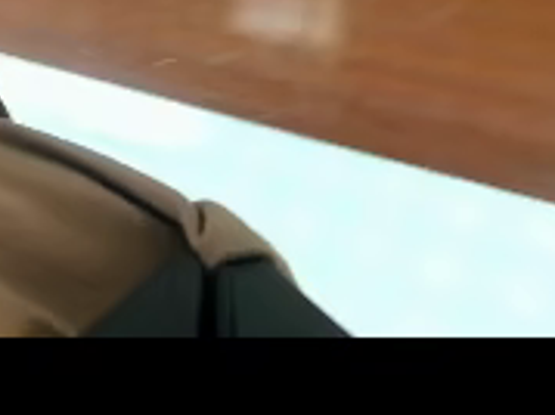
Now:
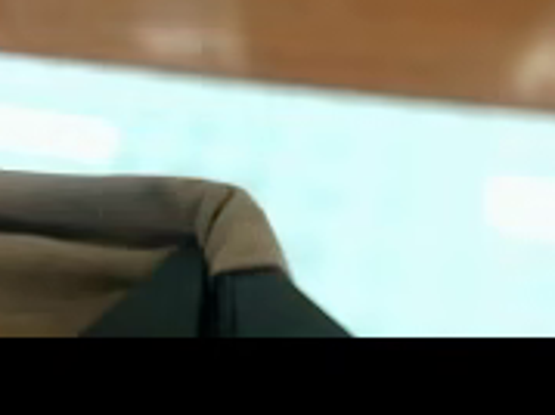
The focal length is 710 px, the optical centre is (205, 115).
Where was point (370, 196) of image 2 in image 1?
[436, 299]
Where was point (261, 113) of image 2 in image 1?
[328, 181]
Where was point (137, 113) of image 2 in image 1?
[197, 164]
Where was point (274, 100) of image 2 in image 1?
[343, 168]
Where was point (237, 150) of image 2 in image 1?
[296, 222]
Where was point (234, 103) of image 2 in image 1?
[299, 167]
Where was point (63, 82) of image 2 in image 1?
[124, 119]
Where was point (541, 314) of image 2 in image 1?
out of view
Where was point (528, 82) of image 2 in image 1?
out of view
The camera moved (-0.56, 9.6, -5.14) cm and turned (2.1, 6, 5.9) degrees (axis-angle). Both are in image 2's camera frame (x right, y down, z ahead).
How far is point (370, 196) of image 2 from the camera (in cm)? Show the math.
In image 1: (436, 299)
Lens distortion: small
Without the rotation = (436, 299) rotated by (-2.1, -6, -5.9) degrees = (377, 301)
Parallax in y = 301 - 196 = 105 px
Pixels from centre = 301 - 115 = 186 px
Depth = (focal length × move down - pixels from centre × move ahead) / parallax = (710 × 9.6 - 186 × (-5.14)) / 105 = (6816 - (-956.04)) / 105 = 7772.04 / 105 = 74.0 cm
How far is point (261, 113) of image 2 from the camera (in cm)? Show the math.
In image 1: (328, 181)
Lens distortion: small
Without the rotation = (328, 181) rotated by (-2.1, -6, -5.9) degrees = (260, 197)
Parallax in y = 197 - 113 = 84 px
Pixels from centre = 197 - 115 = 82 px
Depth = (focal length × move down - pixels from centre × move ahead) / parallax = (710 × 9.6 - 82 × (-5.14)) / 84 = (6816 - (-421.48)) / 84 = 7237.48 / 84 = 86.2 cm
